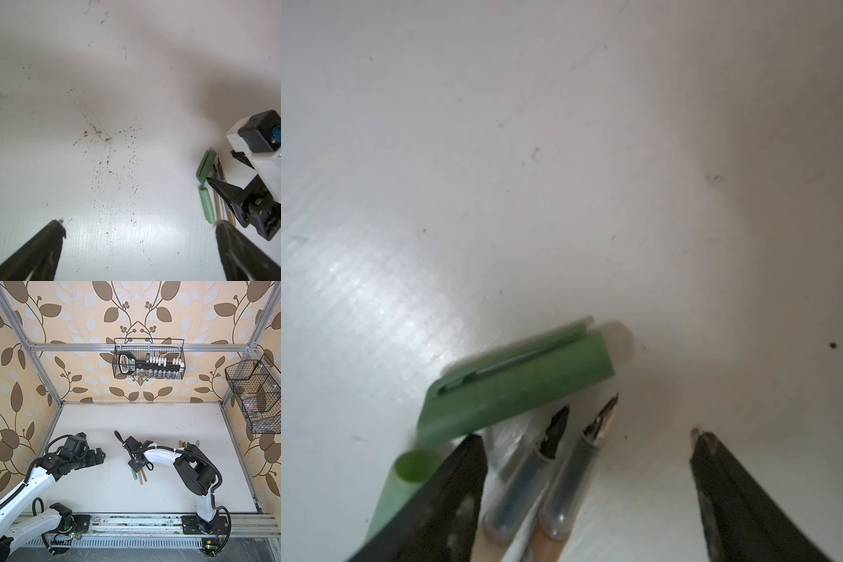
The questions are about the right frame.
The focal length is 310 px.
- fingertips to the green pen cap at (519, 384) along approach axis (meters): 0.005
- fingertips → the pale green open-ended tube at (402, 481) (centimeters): 5.3
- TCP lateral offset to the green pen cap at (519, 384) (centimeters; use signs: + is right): -1.9
